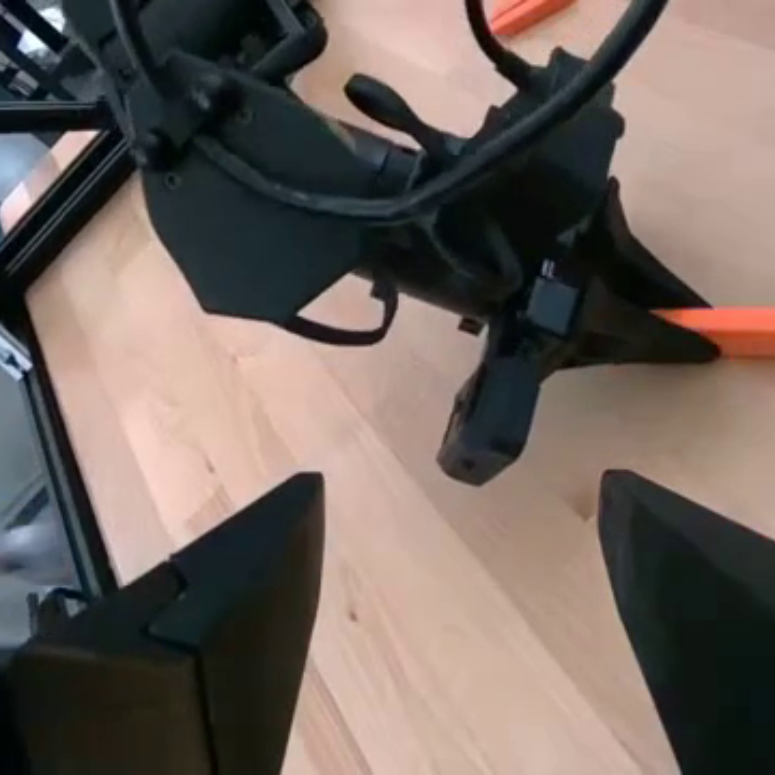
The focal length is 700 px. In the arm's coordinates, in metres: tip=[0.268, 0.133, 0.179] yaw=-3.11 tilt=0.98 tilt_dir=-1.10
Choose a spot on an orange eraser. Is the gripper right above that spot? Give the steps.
Orange eraser: at (754, 332)
Going straight down, the gripper lands at: (711, 648)
Gap right in the picture ≈ 0.040 m
Gap up in the picture ≈ 0.116 m
Picture right, in the arm's axes = (cos(yaw), sin(yaw)) = (cos(-3.11), sin(-3.11)) = (-1.000, -0.032)
Picture up, in the arm's axes = (-sin(yaw), cos(yaw)) = (0.032, -1.000)
Move = gap right · picture right + gap up · picture up = 0.040 · (-1.000, -0.032) + 0.116 · (0.032, -1.000) = (-0.036, -0.117) m
Goal = tip + move = (0.268, 0.133) + (-0.036, -0.117) = (0.232, 0.016) m
Distance to move = √((-0.036)² + (-0.117)²) = 0.122 m
Lined up (within 0.02 m)? 0.122 ≥ 0.02, so no
